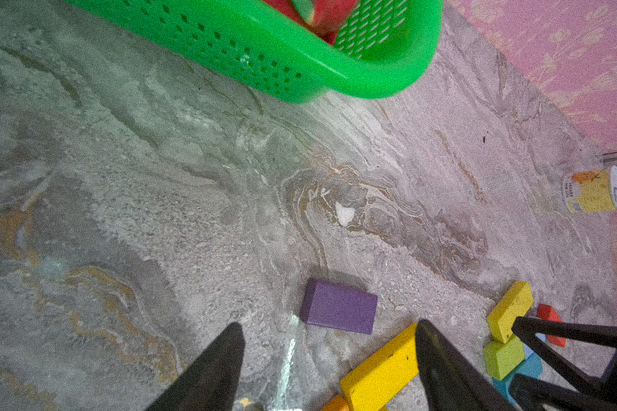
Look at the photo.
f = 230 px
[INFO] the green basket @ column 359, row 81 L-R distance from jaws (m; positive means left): -0.013
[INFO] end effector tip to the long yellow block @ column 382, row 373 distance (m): 0.134
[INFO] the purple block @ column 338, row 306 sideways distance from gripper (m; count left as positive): -0.007
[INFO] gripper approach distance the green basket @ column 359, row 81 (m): 0.055
